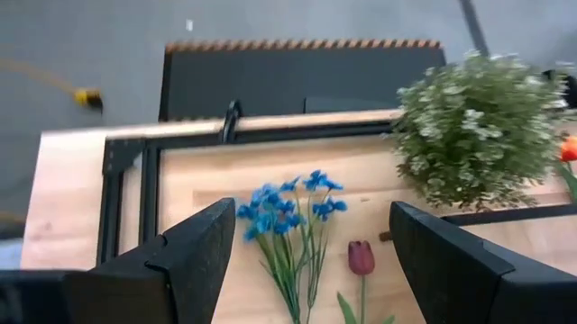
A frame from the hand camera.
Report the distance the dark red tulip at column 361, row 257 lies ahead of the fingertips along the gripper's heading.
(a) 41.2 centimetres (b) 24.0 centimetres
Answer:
(b) 24.0 centimetres
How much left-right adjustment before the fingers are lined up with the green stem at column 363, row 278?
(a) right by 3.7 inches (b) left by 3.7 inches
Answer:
(a) right by 3.7 inches
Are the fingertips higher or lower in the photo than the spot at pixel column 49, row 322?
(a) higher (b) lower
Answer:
(a) higher
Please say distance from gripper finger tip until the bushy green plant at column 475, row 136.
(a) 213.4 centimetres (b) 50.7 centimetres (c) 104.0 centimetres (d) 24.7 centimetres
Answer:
(d) 24.7 centimetres
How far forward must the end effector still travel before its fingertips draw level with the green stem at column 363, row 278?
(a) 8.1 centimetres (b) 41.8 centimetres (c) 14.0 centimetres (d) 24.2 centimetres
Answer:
(d) 24.2 centimetres
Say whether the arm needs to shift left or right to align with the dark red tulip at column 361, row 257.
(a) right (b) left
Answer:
(a) right
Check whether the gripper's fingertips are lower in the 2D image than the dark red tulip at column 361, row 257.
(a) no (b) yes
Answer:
(a) no
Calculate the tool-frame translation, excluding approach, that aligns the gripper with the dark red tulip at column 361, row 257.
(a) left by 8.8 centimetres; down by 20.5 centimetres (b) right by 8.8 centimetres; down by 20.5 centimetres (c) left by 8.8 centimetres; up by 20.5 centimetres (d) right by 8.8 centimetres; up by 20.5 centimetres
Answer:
(b) right by 8.8 centimetres; down by 20.5 centimetres
